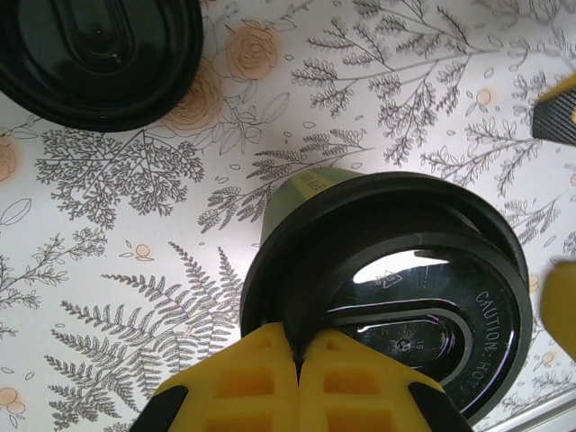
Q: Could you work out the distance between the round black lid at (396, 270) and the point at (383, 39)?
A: 15.7 centimetres
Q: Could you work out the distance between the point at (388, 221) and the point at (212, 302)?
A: 15.9 centimetres
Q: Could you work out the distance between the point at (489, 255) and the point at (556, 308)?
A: 21.7 centimetres
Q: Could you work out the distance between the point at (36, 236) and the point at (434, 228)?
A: 20.7 centimetres
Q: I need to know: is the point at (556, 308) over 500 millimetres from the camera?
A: No
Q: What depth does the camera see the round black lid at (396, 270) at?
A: 8.4 centimetres
